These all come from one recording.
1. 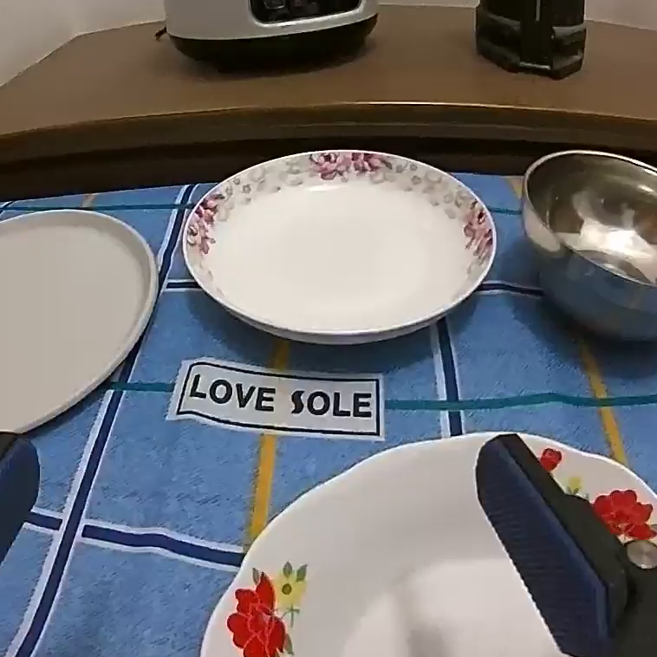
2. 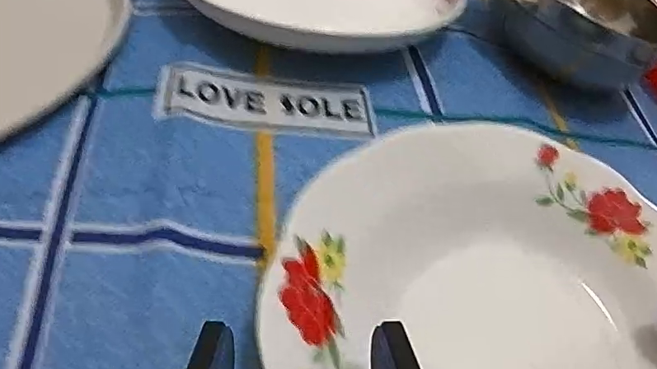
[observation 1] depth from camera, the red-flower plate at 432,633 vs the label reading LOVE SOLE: closer
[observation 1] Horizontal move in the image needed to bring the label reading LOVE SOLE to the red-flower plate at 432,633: right.
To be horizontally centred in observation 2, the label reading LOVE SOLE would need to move right.
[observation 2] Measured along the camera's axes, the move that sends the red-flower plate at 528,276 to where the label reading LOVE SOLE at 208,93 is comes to 125 mm left, 76 mm up and 45 mm forward.
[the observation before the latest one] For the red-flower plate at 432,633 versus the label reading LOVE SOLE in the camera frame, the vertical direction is down.
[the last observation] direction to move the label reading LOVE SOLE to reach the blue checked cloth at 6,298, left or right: left
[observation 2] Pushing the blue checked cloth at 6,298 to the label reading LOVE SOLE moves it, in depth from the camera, farther
